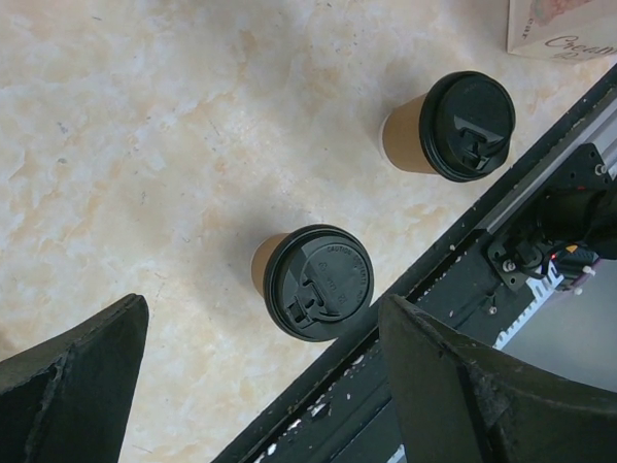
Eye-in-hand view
[request] Edge to edge, how wide is the black lid at x=319, y=267?
A: 271 mm B: 152 mm C: 85 mm
[reply] C
[request] What is the distance between the camera and the white paper bag?
A: 428 mm B: 89 mm C: 195 mm D: 936 mm
[reply] A
[request] Camera-to-black lid at x=319, y=267 range?
A: 328 mm B: 469 mm
[reply] A
[request] Quick one: depth of the brown paper cup at x=401, y=141?
A: 396 mm B: 857 mm C: 4025 mm D: 1858 mm
[reply] A
